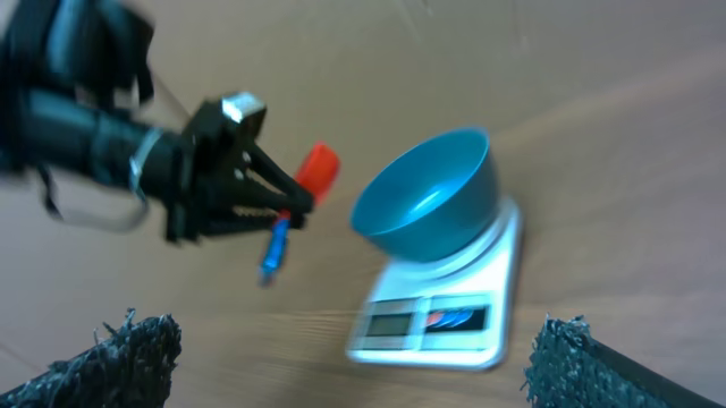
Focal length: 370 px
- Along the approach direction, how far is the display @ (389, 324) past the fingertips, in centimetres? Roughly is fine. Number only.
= 21
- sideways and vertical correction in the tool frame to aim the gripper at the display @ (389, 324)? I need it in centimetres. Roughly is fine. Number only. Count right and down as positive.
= (3, 19)
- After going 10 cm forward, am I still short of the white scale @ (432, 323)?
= Yes.
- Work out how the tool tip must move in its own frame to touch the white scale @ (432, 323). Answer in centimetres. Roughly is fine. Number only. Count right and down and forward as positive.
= (6, 16, 18)
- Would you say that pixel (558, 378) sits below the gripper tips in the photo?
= Yes.
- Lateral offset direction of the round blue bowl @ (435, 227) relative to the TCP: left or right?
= right
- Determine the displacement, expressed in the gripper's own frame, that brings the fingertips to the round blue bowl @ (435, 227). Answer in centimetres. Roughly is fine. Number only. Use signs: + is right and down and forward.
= (6, 8, 21)
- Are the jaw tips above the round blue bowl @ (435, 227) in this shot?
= No.
